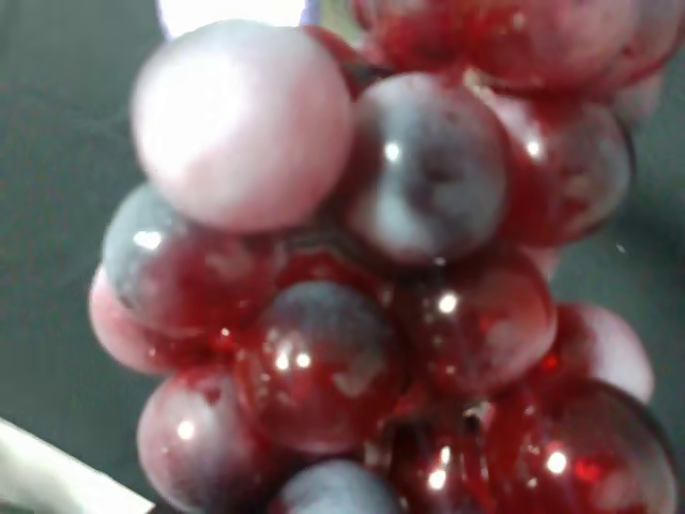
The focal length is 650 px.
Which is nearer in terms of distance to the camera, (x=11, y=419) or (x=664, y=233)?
(x=664, y=233)

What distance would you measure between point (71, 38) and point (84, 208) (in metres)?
0.106

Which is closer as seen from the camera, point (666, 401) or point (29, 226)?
point (666, 401)

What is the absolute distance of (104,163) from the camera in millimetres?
411

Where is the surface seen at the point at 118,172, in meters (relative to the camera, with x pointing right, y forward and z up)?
(-0.141, 0.408, 0.053)

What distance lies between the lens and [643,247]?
1.119 feet

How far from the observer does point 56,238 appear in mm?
420

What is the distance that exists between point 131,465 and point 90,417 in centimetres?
4.0

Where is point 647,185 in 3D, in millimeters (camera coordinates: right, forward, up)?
(156, 339, 37)

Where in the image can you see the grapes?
(375,278)

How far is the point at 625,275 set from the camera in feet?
1.128

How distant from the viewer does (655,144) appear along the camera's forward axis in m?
0.337

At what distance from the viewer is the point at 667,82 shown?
33.5 cm

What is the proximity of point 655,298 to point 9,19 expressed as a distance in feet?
1.386

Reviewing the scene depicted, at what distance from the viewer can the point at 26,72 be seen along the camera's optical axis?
0.421 meters

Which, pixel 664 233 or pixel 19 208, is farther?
pixel 19 208

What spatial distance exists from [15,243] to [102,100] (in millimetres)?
110

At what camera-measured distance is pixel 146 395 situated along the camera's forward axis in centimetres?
41.1
